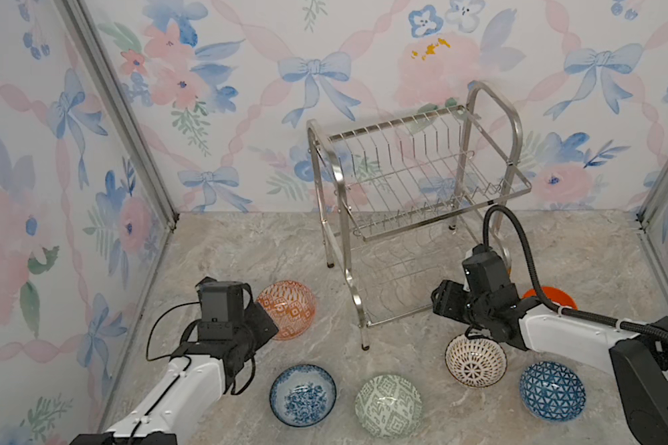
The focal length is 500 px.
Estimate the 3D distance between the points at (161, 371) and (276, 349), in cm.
22.2
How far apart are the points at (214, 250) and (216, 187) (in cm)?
15.9
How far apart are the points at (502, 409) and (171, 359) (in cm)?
58.6
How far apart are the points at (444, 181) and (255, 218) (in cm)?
46.8
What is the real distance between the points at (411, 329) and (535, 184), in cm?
47.6
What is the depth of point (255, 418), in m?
0.910
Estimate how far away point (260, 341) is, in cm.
82.9
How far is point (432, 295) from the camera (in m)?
0.969
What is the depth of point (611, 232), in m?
1.198
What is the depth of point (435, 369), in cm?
96.8
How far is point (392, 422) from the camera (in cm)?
89.3
